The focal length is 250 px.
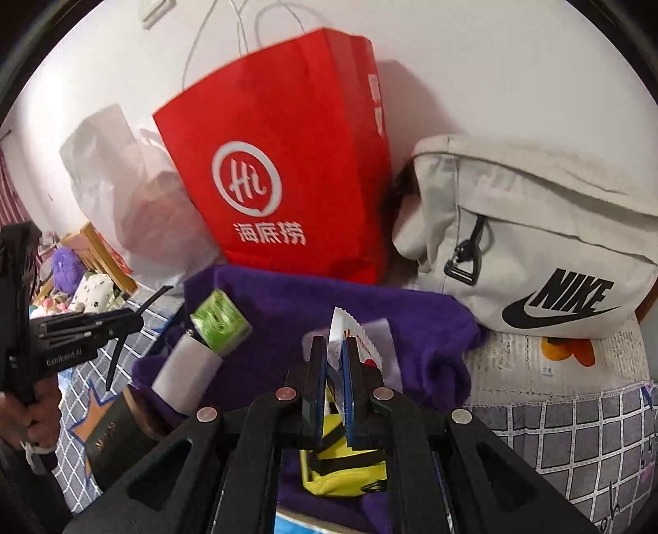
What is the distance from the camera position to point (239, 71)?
144mm

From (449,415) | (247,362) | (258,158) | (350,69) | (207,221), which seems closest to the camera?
(449,415)

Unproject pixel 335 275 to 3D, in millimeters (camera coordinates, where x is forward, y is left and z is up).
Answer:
(280, -2, 4)

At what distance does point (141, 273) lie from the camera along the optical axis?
1.029 feet

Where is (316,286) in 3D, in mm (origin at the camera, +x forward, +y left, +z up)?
(279, 20, -8)

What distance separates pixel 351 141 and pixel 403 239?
0.112 metres

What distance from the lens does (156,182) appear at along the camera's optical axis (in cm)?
29.0

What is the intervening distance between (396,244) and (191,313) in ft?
0.909

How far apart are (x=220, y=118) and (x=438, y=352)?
0.285 meters

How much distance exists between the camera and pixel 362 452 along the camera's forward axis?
0.519 feet

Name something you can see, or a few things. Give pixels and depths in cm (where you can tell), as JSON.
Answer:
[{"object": "small fruit-print sachet", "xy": [341, 324], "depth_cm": 14.9}, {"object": "dark book", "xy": [110, 435]}, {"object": "beige Nike bag", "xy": [534, 246], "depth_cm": 15.4}, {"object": "white block", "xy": [185, 374], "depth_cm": 22.1}]

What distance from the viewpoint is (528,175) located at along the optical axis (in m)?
0.139

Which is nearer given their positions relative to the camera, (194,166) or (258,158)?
(258,158)

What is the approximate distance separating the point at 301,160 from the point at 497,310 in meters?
0.221

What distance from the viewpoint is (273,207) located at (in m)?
0.240

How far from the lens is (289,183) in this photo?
213 millimetres

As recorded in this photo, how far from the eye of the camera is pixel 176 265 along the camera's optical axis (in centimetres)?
32.6

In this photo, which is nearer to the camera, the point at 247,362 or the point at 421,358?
the point at 421,358
